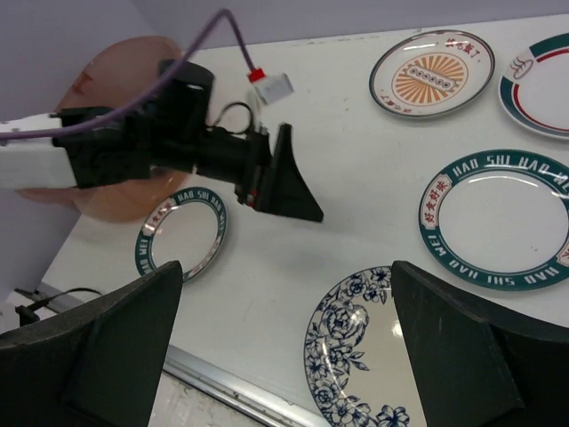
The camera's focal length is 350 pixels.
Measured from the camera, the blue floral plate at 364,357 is forty-four centimetres away.
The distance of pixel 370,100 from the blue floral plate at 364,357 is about forty-four centimetres.
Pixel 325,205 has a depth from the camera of fifty-seven centimetres.
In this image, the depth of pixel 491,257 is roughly forty-four centimetres.
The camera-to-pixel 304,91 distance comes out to seventy-two centimetres.
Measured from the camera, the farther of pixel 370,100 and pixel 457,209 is pixel 370,100.
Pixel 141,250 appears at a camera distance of sixty-six centimetres.
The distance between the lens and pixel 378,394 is forty-two centimetres.
